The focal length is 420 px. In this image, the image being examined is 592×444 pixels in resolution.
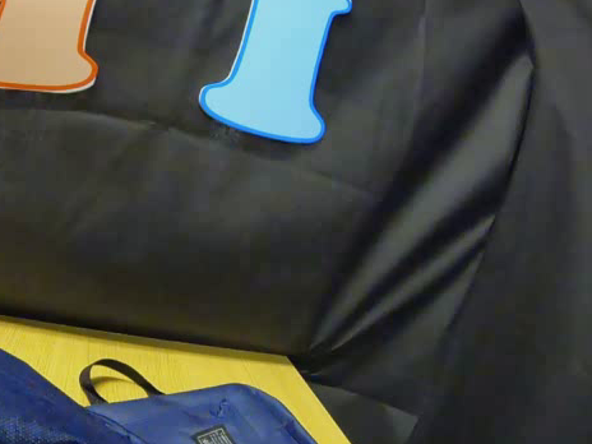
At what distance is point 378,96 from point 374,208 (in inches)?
7.16

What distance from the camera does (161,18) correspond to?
408mm

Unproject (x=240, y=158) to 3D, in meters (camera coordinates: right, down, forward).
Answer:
(-0.062, -0.086, 0.486)

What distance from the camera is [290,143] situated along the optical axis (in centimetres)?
51.0

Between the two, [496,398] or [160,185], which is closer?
[160,185]

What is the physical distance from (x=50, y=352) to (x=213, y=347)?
0.234m

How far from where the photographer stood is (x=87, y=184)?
41.4 centimetres

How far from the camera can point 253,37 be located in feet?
1.519

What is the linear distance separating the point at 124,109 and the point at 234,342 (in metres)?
0.380

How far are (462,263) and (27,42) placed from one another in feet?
2.414

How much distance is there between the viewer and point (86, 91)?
0.389 m

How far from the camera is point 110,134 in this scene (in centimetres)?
41.2

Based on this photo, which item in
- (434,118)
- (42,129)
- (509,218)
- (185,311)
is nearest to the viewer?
(42,129)

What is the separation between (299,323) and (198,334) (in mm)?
150

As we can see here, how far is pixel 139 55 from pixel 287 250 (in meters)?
0.329

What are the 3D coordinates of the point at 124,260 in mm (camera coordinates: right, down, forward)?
(-202, 49, 453)

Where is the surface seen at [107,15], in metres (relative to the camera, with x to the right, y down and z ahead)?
(-0.179, -0.281, 0.379)

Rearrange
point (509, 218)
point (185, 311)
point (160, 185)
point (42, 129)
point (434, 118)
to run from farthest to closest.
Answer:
point (509, 218) → point (434, 118) → point (185, 311) → point (160, 185) → point (42, 129)

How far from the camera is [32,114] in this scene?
367 mm

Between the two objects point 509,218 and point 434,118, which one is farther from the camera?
point 509,218

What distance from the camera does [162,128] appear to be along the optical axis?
43.7 cm

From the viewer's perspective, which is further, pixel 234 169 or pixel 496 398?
pixel 496 398

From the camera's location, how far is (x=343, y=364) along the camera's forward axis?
0.636 meters
